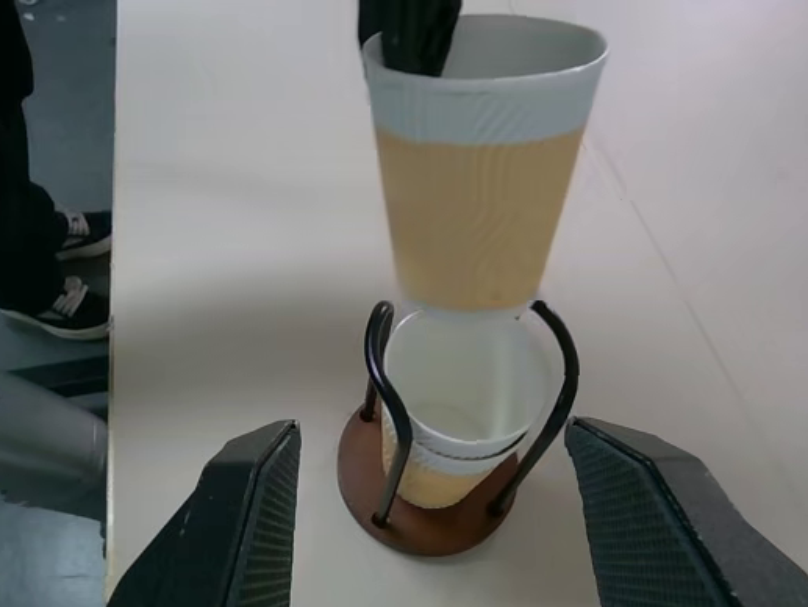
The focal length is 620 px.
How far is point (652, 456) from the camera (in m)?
0.079
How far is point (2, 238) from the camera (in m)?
0.995
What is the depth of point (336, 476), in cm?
35.1
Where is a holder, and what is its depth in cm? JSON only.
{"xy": [447, 531], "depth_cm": 32.9}
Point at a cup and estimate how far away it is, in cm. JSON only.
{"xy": [479, 141], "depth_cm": 15.3}
